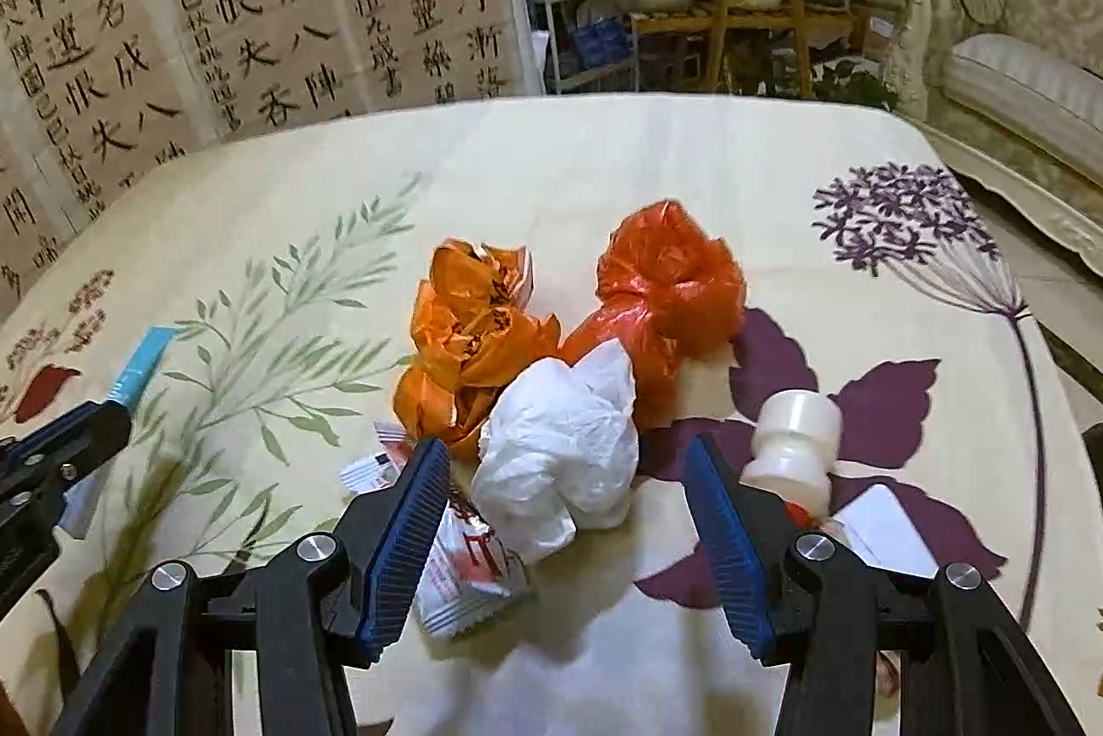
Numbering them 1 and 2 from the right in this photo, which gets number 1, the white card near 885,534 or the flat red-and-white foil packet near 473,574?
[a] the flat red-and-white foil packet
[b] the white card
[b]
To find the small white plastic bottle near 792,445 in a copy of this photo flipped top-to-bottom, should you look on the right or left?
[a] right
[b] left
[a]
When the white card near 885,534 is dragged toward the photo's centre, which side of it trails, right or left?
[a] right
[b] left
[a]
